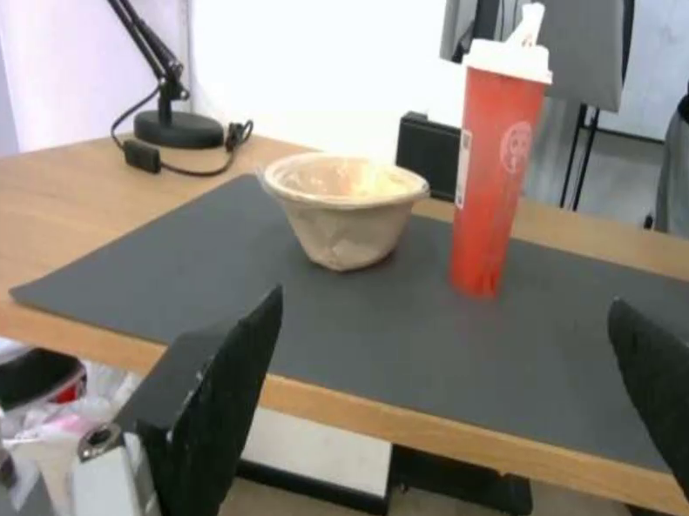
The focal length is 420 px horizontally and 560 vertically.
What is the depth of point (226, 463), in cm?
9.7
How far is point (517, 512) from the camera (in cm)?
127.9
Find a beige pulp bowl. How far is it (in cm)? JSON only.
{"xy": [347, 206], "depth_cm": 37.2}
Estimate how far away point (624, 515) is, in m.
1.39
